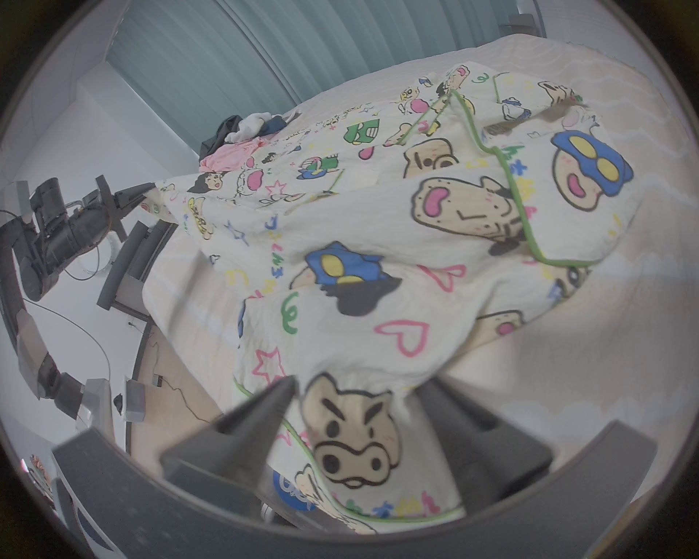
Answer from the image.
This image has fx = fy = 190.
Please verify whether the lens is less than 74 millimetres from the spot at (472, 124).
No
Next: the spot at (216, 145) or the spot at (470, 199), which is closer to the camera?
The spot at (470, 199)
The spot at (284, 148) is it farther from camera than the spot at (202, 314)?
Yes
